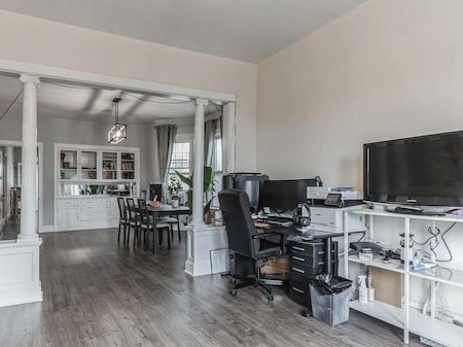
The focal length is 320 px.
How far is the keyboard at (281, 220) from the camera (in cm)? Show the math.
Edge pixels: (266, 219), (293, 221)
Physical size ≈ 32.1 cm
Size in the image = √((293 - 266)² + (221 - 219)²) = 27 px
Distance = focal length × physical size / size in the image = 320 × 32.1 / 27 = 380.4 cm
